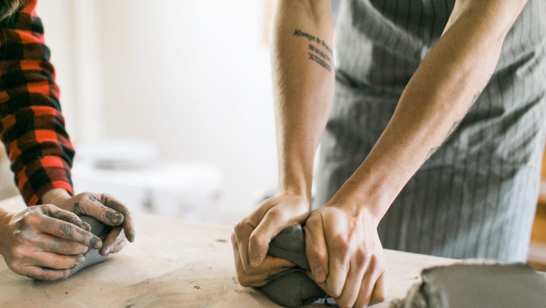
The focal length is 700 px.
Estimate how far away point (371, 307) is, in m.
0.88
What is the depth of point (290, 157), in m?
1.00
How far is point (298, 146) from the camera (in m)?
1.01
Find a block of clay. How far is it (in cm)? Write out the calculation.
Pixel: (294, 277)
Edges: (287, 228), (296, 307)
Size in pixels = sqrt((296 - 287)^2 + (307 - 228)^2) = 80 px
Physical size ≈ 9.9 cm
Depth = focal length * physical size / size in pixels = 700 * 9.9 / 80 = 86.6 cm
